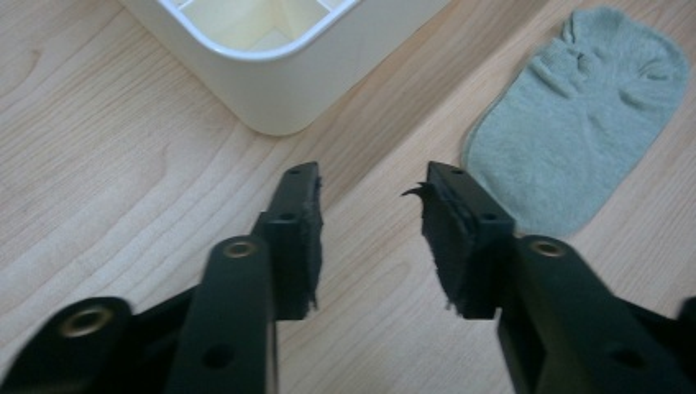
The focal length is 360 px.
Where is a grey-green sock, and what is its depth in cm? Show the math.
Pixel: (563, 135)
Endpoints: (521, 73), (633, 166)
Apparent span = sqrt((633 - 521)**2 + (166 - 73)**2) = 146 px
Physical span ~ 8.2 cm
Distance from the camera = focal length * physical span / apparent span = 360 * 8.2 / 146 = 20.2 cm
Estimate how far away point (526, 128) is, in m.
0.20
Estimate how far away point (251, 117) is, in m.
0.17
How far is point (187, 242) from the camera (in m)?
0.17
